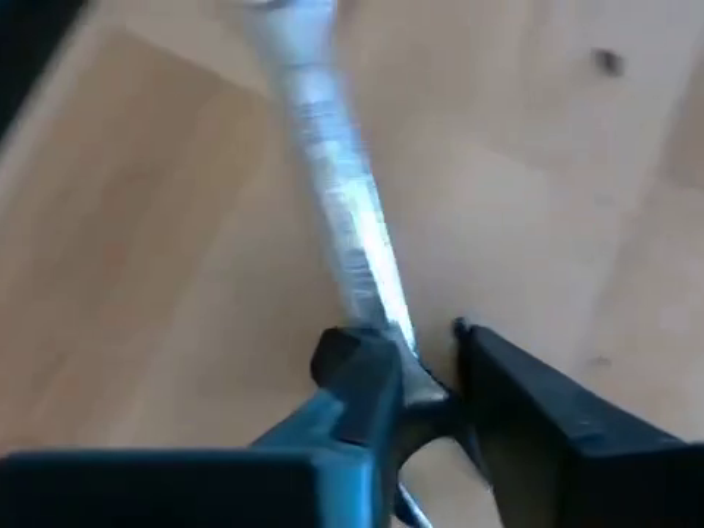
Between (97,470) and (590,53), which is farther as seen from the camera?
(590,53)

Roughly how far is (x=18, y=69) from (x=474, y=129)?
0.086 m

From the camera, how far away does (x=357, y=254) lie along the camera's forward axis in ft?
0.285

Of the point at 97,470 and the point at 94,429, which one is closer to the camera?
the point at 97,470

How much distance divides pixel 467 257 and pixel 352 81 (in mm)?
39

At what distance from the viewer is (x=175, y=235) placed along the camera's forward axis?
8.8 centimetres

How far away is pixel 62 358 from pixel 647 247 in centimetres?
11.0

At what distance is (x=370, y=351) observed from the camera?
0.088 m

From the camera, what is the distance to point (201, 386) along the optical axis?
86 mm

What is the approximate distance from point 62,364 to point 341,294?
0.164 ft

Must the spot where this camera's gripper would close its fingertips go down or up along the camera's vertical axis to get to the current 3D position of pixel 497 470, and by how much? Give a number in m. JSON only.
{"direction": "down", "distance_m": 0.019}

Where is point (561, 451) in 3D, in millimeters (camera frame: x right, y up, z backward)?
(27, -24, -58)

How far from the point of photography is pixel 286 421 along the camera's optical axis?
0.065 metres

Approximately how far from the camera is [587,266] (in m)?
0.088

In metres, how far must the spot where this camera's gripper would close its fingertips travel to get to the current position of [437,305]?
0.024

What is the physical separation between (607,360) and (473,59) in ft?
0.208

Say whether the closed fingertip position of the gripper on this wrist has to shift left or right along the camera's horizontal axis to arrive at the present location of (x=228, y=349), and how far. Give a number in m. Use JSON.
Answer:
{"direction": "left", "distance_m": 0.042}

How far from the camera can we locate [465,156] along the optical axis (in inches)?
3.48

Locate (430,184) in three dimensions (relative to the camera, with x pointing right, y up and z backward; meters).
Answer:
(0.015, 0.015, -0.088)

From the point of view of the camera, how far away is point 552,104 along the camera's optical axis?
90mm

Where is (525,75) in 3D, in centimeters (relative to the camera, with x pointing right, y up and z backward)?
(3.4, 3.7, -9.0)

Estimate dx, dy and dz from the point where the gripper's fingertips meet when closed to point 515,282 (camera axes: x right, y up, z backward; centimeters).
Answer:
(1.1, 1.5, 2.1)

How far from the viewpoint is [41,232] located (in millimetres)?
89

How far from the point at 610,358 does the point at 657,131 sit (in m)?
0.046
